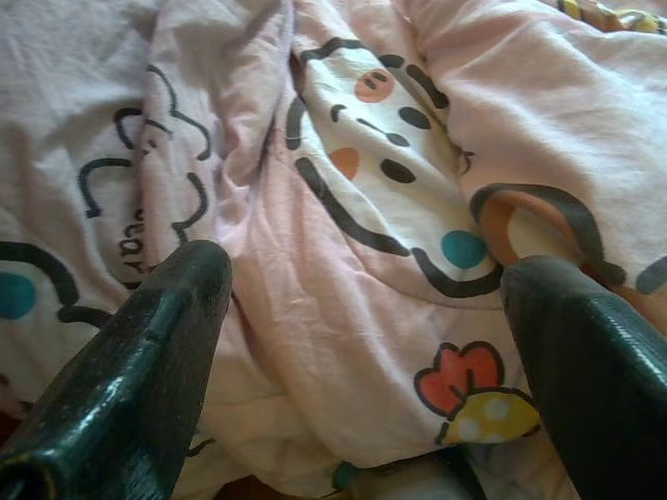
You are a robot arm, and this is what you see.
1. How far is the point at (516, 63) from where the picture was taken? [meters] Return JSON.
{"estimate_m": 0.240}
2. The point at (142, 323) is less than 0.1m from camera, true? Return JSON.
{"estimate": true}
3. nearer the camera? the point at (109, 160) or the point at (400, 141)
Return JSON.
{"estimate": "point at (109, 160)"}
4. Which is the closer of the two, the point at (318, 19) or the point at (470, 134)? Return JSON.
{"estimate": "point at (470, 134)"}
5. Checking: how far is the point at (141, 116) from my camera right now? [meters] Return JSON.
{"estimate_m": 0.247}
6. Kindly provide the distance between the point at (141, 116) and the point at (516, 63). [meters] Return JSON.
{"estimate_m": 0.222}
